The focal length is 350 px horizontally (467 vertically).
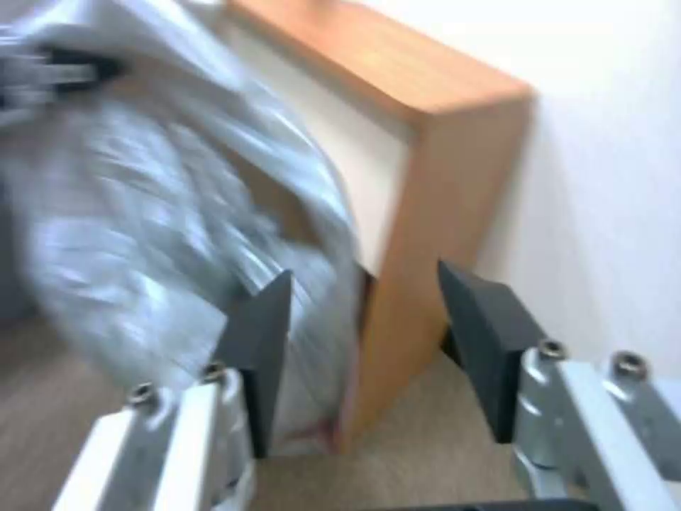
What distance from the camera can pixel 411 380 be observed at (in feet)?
2.40

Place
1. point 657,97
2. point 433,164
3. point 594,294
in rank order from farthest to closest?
1. point 594,294
2. point 657,97
3. point 433,164

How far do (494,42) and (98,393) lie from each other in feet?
2.66

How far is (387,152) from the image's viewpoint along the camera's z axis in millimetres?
371

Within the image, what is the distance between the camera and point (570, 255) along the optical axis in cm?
57.5

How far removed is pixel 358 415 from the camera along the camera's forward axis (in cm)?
57.2

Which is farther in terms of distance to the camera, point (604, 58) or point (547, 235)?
point (547, 235)

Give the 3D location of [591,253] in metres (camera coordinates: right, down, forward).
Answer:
(0.408, -0.007, 0.554)

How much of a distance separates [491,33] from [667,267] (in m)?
0.38

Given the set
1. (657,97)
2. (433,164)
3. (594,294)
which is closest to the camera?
(433,164)

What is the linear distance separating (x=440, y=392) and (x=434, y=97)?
0.51 metres

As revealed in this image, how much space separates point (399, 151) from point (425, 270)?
0.18 metres

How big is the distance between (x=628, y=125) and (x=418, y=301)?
35.3 cm

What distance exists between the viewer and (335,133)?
1.382 feet

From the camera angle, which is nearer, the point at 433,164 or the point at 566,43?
the point at 433,164

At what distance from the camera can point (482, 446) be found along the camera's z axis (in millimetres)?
673

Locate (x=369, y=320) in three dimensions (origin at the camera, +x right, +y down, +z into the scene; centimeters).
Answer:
(3.8, 5.9, 44.3)

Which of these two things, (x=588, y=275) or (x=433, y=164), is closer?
(x=433, y=164)

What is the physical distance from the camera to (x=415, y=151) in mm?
349

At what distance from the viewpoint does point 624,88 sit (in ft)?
1.58

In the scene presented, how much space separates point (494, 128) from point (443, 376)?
45.2cm

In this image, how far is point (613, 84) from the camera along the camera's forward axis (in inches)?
19.29

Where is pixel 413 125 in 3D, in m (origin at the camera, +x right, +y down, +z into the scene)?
(0.072, -0.097, 0.337)
